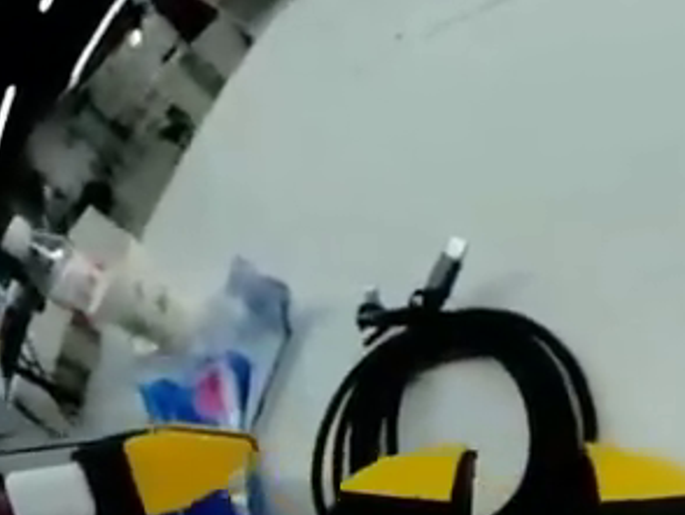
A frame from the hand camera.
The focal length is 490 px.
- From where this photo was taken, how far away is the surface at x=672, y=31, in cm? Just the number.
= 19.2
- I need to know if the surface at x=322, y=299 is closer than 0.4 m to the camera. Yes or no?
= yes
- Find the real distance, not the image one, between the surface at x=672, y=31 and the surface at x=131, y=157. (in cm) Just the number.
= 488.9
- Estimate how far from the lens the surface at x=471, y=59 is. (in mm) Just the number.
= 312
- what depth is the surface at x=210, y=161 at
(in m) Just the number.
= 0.659
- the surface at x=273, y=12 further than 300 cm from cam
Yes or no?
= no
